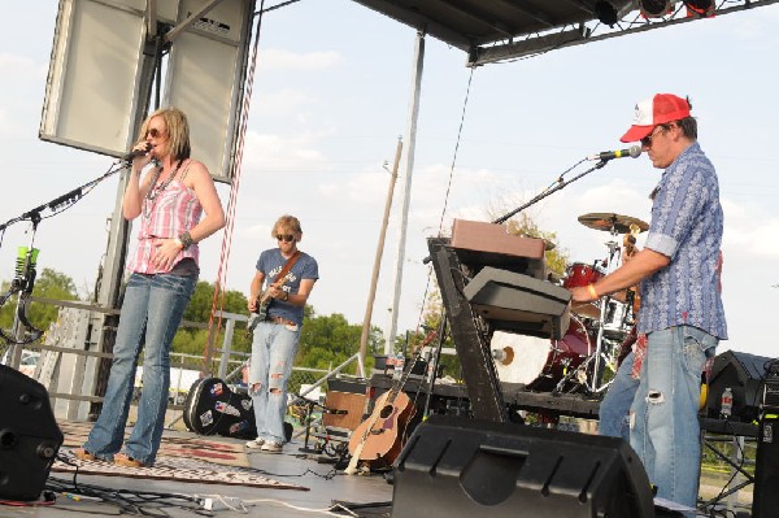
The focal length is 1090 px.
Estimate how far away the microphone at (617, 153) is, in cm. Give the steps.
Edge pixels: (587, 160), (642, 149)
Real size across the view ~ 19.6 cm
Size in the image = sqrt((642 - 587)**2 + (160 - 149)**2) = 56 px
Depth = focal length * real size / size in the image = 1090 * 19.6 / 56 = 381.5 cm
